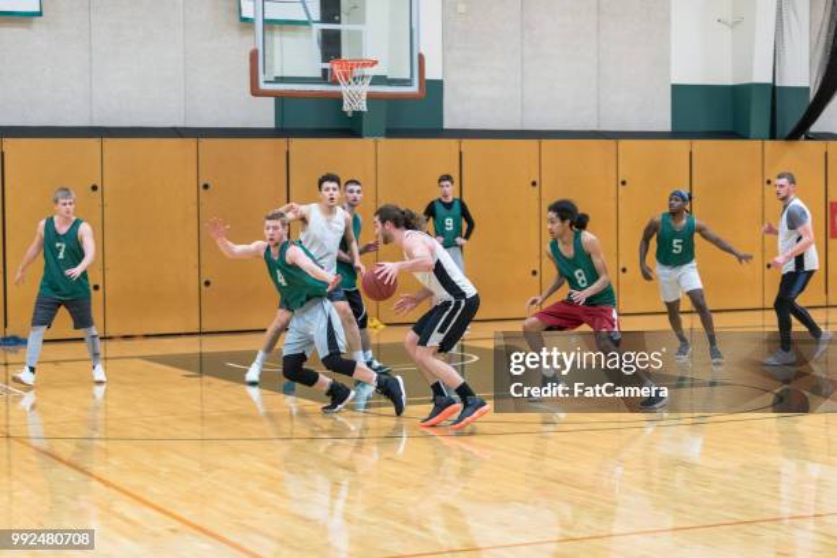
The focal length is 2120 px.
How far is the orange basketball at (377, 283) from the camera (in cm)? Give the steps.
Endpoints: (361, 278), (394, 294)
Actual size ≈ 23.4 cm
Size in pixels = √((394 - 361)² + (294 - 278)²) = 37 px
Depth = focal length · actual size / size in pixels = 2120 · 23.4 / 37 = 1340.8 cm
